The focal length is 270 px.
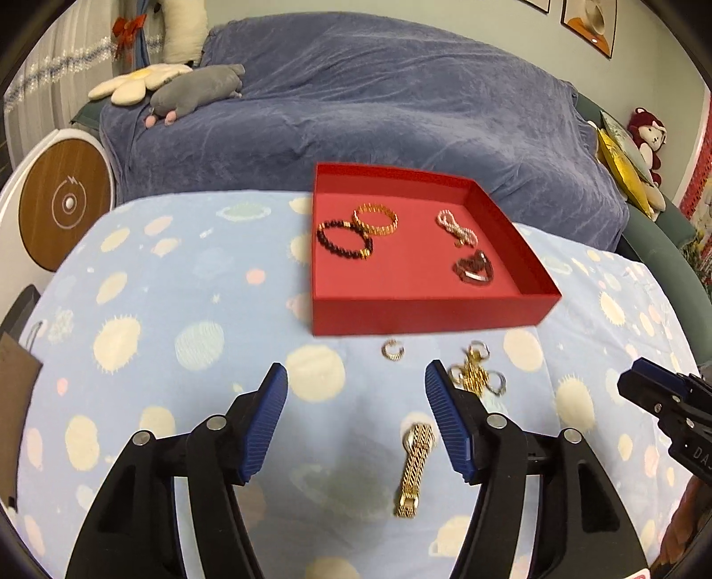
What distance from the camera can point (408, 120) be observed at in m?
0.744

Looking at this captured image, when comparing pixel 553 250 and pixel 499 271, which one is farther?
pixel 553 250

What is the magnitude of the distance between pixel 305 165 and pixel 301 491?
807mm

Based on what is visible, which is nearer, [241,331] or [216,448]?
[216,448]

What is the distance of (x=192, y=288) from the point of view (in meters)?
0.240

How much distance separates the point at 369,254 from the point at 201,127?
81.5 cm

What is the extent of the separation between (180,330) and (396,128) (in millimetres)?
779

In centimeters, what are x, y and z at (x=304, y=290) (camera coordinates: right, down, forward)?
(-5.0, -0.8, 25.4)

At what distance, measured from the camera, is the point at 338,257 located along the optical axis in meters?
0.288

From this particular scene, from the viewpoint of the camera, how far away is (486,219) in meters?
0.349

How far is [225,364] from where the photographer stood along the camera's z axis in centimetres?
19.5

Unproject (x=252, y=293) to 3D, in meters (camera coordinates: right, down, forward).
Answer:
(-0.098, -0.006, 0.245)

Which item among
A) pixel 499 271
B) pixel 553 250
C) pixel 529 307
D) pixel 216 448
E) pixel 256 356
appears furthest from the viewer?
pixel 553 250

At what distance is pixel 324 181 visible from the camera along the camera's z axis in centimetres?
35.4

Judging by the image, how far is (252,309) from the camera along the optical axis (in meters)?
0.234

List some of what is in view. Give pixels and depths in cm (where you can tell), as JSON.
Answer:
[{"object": "cloth", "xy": [179, 312], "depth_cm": 21.9}, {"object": "small hoop", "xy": [393, 349]}, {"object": "red box", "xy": [427, 306], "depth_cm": 20.5}, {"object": "dark bead bracelet", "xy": [345, 239]}, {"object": "gold strap", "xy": [413, 468], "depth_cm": 15.9}, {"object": "gold bracelet", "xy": [377, 219]}]

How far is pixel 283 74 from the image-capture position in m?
0.890

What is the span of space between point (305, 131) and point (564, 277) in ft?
2.451
